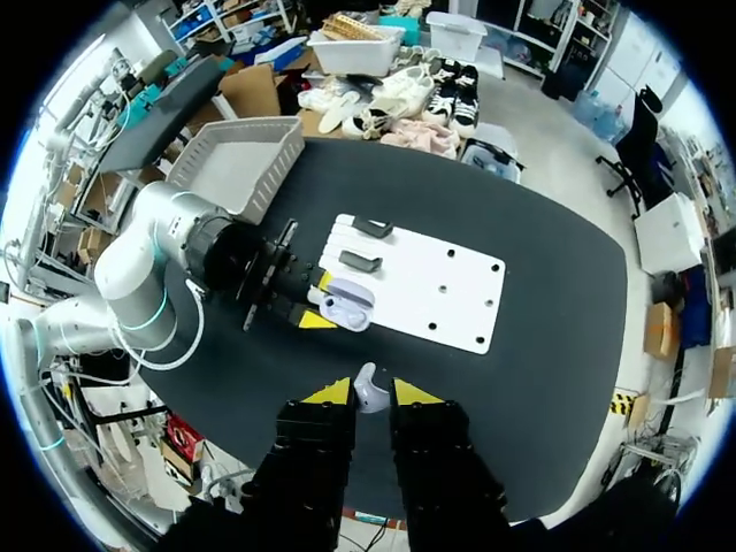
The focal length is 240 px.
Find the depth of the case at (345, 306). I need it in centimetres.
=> About 22.9 cm from the camera.
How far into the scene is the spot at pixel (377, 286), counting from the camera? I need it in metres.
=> Approximately 0.376 m.
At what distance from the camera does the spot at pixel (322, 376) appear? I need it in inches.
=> Looks like 14.2 in.
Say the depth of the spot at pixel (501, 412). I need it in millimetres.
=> I'd estimate 327 mm.
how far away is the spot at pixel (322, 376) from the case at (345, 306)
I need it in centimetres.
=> roughly 18.9 cm
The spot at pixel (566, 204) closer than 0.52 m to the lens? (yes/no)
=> no
